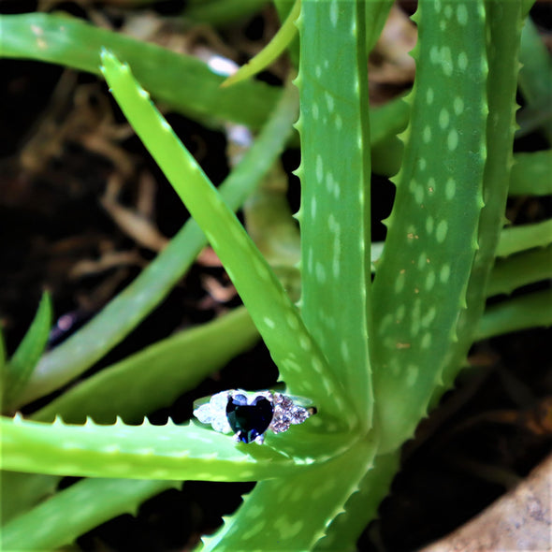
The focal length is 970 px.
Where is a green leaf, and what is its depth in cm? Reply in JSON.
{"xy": [234, 251], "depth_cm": 15.2}
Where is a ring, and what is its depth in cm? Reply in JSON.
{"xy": [251, 413], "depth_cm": 15.1}
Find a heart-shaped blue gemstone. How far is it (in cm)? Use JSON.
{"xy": [249, 416], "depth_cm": 15.1}
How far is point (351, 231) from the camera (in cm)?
15.6
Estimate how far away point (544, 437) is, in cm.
20.2
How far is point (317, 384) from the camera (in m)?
0.161
